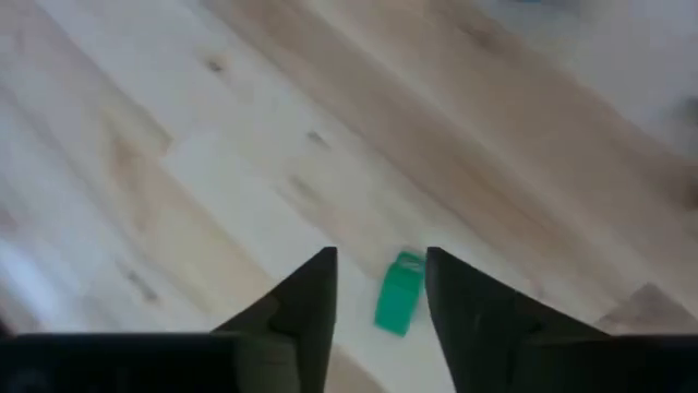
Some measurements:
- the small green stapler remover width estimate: 18 millimetres
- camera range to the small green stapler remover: 165 millimetres
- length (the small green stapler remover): 41 millimetres
